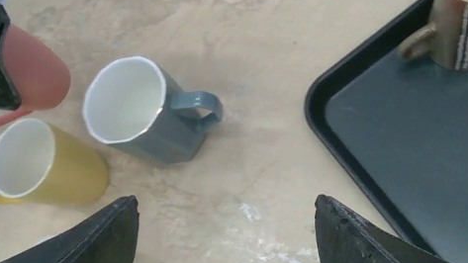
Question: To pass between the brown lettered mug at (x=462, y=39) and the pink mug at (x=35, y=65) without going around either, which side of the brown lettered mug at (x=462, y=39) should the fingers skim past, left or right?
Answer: left

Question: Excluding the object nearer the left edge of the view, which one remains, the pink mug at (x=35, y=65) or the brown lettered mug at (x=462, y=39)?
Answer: the brown lettered mug

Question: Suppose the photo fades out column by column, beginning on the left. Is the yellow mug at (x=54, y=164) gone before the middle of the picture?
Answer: yes

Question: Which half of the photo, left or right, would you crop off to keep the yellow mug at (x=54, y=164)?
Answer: right

